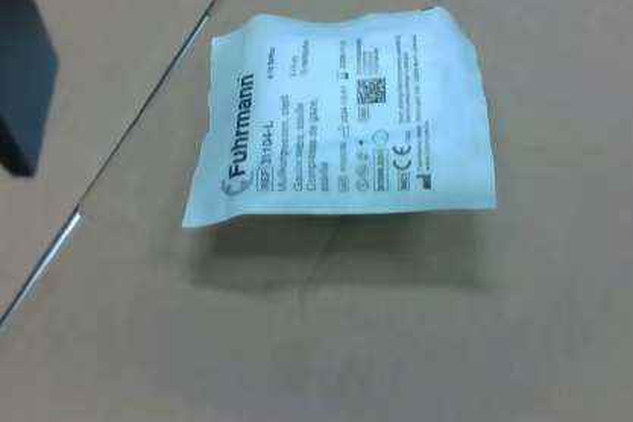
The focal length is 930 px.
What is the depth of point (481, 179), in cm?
25.0
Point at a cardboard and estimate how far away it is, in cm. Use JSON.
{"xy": [591, 355], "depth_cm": 26.0}
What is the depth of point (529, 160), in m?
0.290
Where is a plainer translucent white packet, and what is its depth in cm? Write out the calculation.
Position in the image: (359, 117)
Opposite edges: (209, 122), (487, 105)
Size in pixels = √((487 - 209)² + (122 - 105)²) = 279 px
Actual size ≈ 8.0 cm
Distance = focal length · actual size / size in pixels = 930 · 8.0 / 279 = 26.7 cm
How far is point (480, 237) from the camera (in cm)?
27.7
